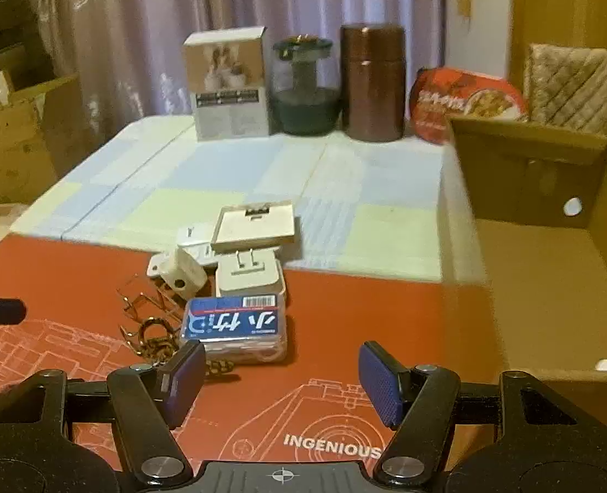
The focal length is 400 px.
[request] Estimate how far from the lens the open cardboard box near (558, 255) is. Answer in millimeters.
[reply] Roughly 400 mm from the viewpoint.
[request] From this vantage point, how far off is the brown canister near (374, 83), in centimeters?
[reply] I'd estimate 61.0 cm.
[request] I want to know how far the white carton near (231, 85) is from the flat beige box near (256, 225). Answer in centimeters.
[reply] Roughly 31.9 cm.
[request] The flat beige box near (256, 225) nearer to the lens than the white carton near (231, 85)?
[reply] Yes.
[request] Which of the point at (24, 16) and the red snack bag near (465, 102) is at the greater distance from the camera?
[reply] Farther: the point at (24, 16)
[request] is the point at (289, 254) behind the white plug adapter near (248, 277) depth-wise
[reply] Yes.
